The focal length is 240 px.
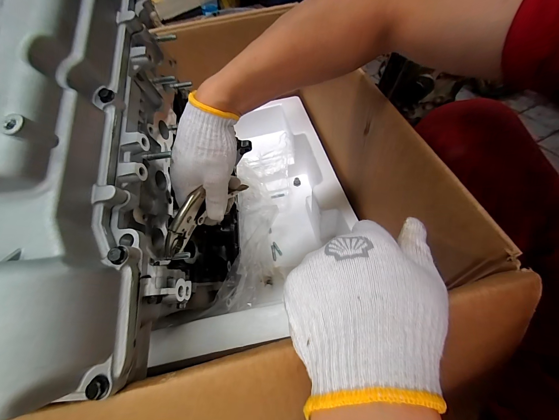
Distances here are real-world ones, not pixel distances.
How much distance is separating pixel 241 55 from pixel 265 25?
52.3 centimetres

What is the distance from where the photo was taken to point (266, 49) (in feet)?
0.842

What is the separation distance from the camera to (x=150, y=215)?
28.6 centimetres

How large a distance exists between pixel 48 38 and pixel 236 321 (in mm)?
395

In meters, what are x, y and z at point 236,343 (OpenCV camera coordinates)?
(-0.067, 0.208, 0.381)

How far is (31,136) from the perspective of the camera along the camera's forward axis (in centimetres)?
16.4

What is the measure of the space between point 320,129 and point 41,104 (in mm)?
579

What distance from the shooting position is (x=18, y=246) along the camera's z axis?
0.520 feet

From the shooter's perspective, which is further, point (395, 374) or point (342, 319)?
point (342, 319)

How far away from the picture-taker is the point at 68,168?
0.593 feet

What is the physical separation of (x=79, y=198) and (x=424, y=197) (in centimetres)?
34.3

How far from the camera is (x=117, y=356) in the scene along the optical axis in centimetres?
16.5

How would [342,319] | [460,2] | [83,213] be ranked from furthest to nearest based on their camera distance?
[460,2] > [83,213] > [342,319]

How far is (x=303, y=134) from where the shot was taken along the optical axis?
0.709m

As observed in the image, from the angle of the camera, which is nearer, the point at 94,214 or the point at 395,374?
the point at 395,374

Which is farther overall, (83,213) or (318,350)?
(83,213)

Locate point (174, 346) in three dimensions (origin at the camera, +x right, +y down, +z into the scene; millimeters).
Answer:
(-167, 217, 390)

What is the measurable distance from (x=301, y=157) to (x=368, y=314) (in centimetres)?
67.0

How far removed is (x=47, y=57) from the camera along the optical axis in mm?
187

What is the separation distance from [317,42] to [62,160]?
25.9 cm

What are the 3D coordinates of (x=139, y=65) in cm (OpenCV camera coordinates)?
(-15.1, -15.6, 26.4)

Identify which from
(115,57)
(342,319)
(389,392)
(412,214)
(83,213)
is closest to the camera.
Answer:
(389,392)

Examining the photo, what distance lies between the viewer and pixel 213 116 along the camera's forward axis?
259 millimetres
